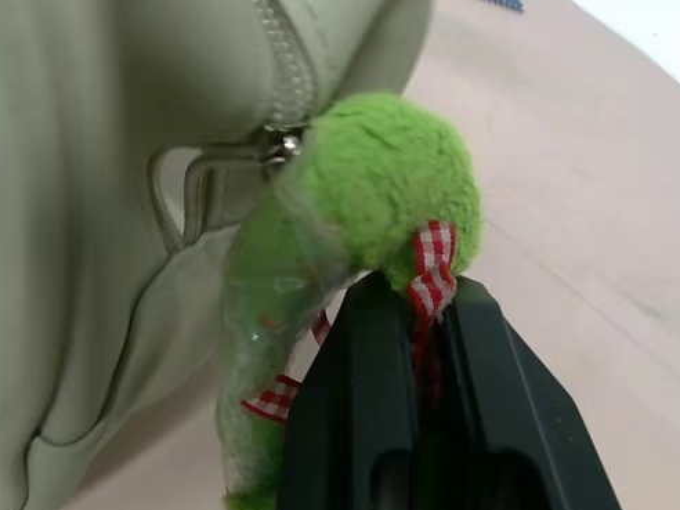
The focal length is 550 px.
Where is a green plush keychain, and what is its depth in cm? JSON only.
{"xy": [382, 169], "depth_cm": 7.2}
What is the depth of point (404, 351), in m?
0.068
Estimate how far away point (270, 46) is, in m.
0.074
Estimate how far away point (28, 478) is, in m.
0.109
